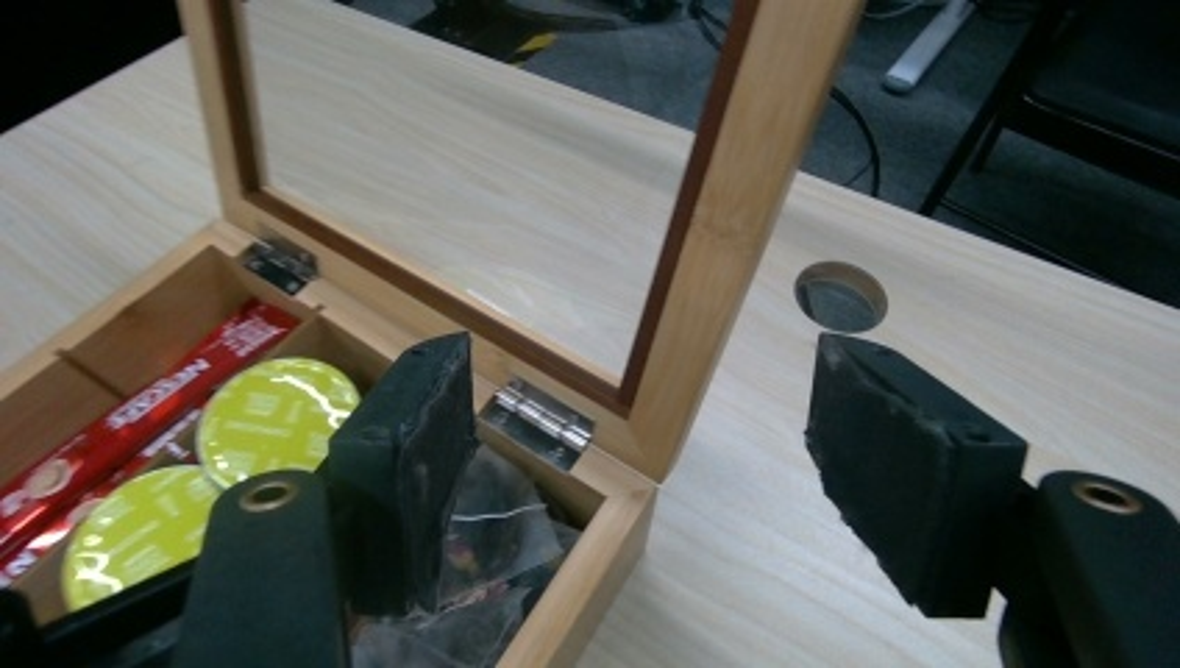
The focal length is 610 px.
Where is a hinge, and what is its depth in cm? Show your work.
Pixel: (535, 421)
Edge pixels: (494, 396), (582, 448)
Apparent size = √((582 - 494)² + (448 - 396)²) = 102 px
Real size ≈ 3.8 cm
Depth = focal length × real size / apparent size = 610 × 3.8 / 102 = 22.7 cm
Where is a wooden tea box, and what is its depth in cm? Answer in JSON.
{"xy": [505, 212], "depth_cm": 19.6}
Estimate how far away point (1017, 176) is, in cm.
129.1
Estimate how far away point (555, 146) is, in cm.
17.6
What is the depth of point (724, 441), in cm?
28.6
